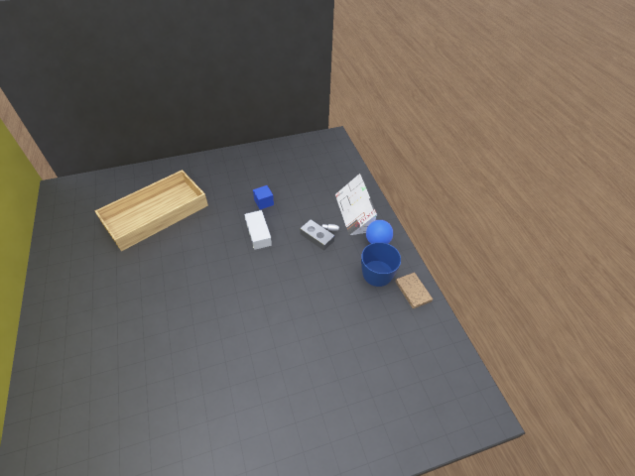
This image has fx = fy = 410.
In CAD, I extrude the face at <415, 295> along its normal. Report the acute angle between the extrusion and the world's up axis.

0 deg

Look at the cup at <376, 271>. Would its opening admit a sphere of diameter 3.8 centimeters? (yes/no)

Yes

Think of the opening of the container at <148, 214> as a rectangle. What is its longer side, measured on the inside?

20.2 centimeters

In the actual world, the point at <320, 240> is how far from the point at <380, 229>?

12.6 centimeters

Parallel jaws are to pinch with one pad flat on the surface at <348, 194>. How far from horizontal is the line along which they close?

44 deg

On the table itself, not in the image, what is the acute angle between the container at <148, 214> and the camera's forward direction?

48 deg

